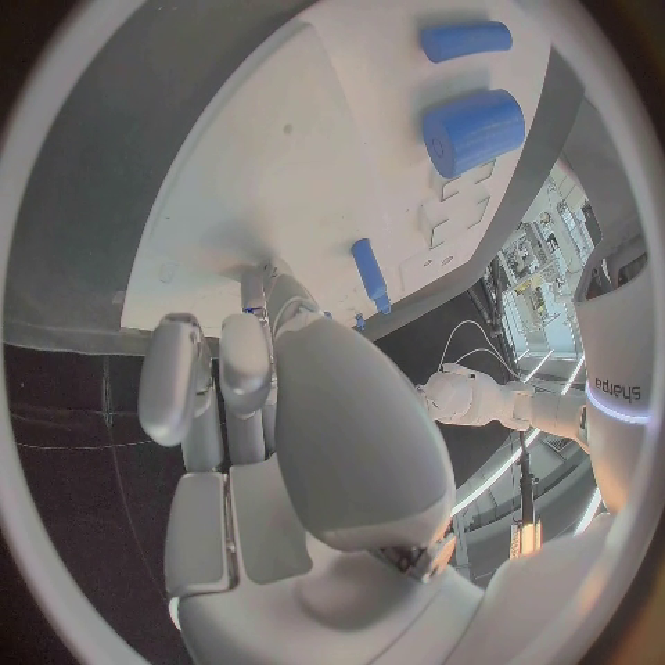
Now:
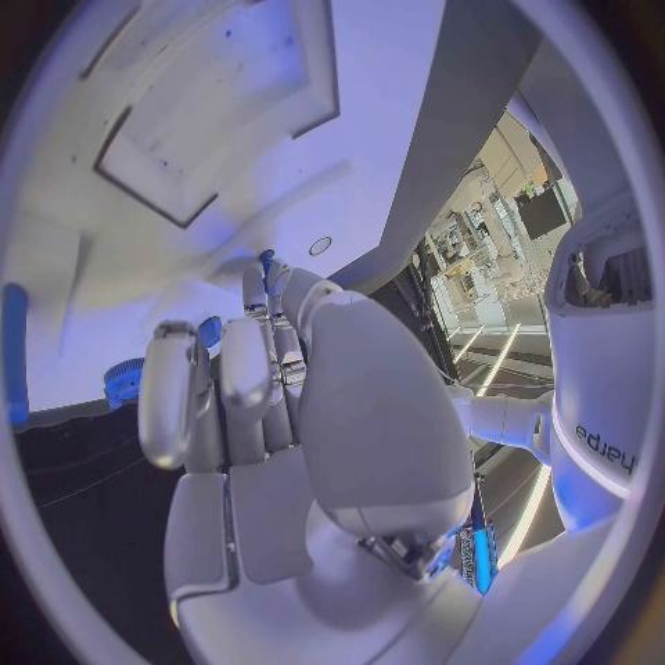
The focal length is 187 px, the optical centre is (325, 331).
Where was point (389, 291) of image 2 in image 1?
[465, 299]
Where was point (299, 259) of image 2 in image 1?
[433, 266]
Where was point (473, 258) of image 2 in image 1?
[543, 273]
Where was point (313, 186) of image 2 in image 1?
[455, 234]
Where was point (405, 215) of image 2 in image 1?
[486, 242]
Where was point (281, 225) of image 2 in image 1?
[438, 249]
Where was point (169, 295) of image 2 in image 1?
[382, 273]
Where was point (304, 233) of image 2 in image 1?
[442, 253]
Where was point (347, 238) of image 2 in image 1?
[455, 257]
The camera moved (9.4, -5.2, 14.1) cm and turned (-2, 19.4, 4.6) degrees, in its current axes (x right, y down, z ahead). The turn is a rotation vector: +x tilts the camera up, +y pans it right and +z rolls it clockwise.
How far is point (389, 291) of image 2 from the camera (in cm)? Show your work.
Same point in image 1: (465, 299)
Lens distortion: too large to triangulate
Estimated depth ≈ 68.4 cm
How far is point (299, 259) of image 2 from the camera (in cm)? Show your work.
Same point in image 1: (433, 266)
Lens distortion: too large to triangulate
Estimated depth ≈ 16.5 cm
